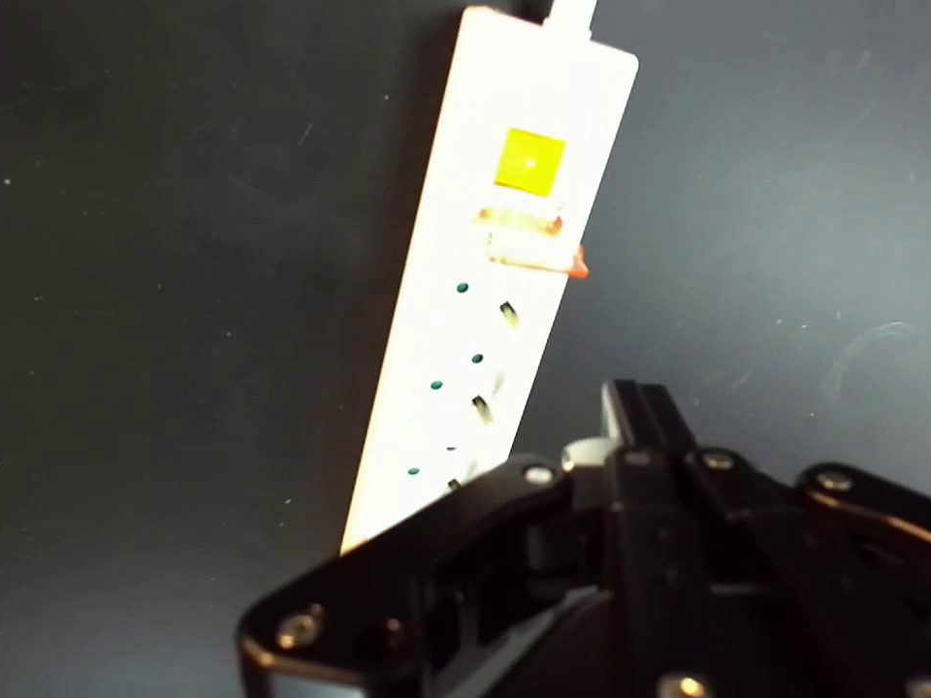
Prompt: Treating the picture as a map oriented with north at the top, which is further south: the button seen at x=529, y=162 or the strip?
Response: The strip

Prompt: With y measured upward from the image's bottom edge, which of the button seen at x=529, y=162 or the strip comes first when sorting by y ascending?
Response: The strip

